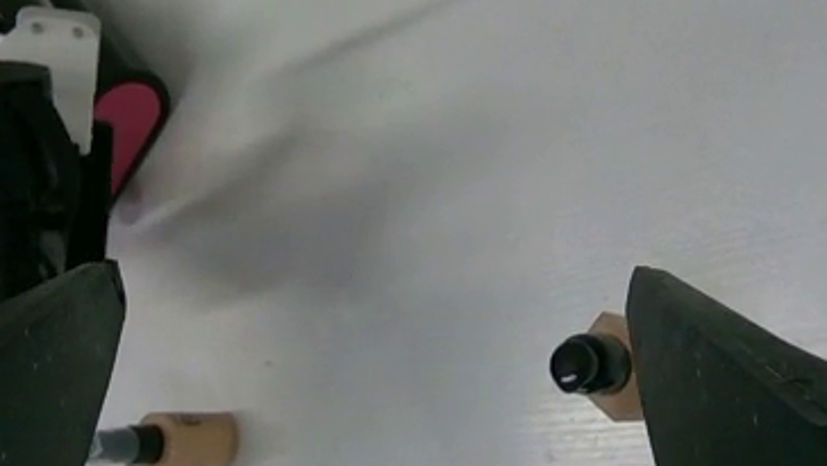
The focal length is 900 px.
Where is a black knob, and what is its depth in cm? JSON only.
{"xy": [589, 364], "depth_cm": 32.3}
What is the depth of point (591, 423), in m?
0.414
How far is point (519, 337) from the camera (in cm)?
44.6
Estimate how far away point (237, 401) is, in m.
0.550
